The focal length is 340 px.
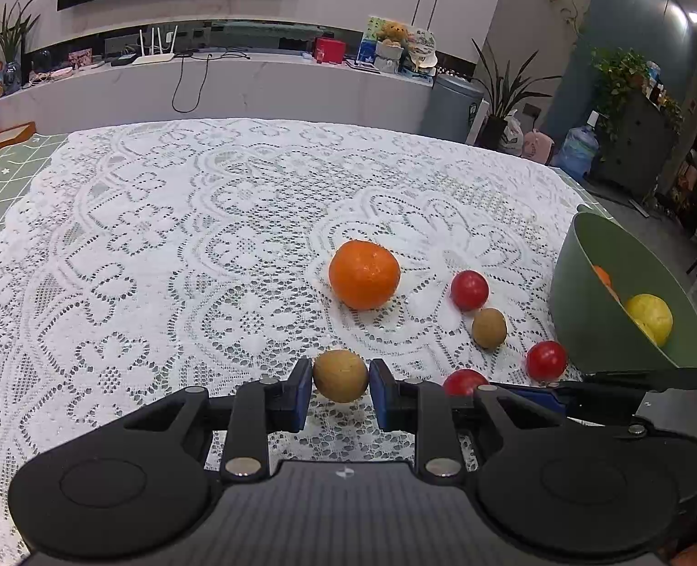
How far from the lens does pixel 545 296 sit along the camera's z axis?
11.39 inches

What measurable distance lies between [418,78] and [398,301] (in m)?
1.750

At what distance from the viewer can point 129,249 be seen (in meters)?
0.226

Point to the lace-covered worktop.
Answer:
[160, 255]

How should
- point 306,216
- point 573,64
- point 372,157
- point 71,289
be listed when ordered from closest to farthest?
point 71,289 → point 306,216 → point 372,157 → point 573,64

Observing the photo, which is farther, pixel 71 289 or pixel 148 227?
pixel 148 227

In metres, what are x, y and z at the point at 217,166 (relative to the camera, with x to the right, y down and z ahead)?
(-0.140, -0.125, 0.331)

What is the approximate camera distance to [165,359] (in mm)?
175

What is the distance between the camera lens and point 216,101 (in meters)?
1.349

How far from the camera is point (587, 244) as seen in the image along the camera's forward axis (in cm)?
28.6

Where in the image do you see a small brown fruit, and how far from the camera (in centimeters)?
(340, 375), 13.8 centimeters

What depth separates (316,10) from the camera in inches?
52.36

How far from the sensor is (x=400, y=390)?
0.362 ft

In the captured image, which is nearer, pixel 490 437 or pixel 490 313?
pixel 490 437

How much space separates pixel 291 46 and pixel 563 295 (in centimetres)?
185.9

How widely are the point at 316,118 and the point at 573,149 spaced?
6.048ft

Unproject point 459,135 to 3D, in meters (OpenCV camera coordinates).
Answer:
(0.561, -0.741, 1.540)

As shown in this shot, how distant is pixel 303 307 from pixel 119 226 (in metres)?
0.179

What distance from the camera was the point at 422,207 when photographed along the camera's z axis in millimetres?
349
